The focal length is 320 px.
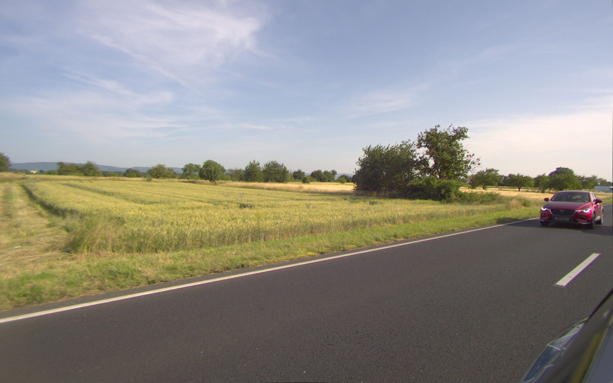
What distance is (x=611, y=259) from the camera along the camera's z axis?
6.90m

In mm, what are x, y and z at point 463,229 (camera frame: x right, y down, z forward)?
(5893, 1478, 11629)

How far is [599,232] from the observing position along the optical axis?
11.0 metres

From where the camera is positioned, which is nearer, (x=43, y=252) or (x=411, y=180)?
(x=43, y=252)

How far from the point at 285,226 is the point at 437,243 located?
517 centimetres

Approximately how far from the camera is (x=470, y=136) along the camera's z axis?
36393mm

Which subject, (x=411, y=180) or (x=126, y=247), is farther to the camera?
(x=411, y=180)

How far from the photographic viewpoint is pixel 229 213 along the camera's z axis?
47.5 ft

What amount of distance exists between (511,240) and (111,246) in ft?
36.2

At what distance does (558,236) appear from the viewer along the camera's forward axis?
398 inches

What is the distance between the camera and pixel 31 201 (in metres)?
25.3

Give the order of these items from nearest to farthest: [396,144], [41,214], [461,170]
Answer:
[41,214] → [461,170] → [396,144]

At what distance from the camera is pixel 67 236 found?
33.8 feet

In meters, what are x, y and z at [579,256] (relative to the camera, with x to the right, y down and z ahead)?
(6.24, 1.49, 7.14)

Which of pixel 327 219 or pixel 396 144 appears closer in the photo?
pixel 327 219

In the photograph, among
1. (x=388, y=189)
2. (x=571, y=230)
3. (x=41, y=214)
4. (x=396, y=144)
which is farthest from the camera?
(x=396, y=144)

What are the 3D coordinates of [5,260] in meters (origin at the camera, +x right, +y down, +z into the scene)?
(-6.93, 1.63, 7.40)

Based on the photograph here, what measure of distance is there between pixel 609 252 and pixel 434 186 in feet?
104

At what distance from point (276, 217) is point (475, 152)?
28.5 m

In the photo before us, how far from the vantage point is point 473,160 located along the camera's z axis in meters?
34.2

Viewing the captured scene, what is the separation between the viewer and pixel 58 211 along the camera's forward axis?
17.2m

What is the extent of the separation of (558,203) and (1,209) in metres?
29.8

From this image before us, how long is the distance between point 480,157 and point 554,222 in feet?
70.2
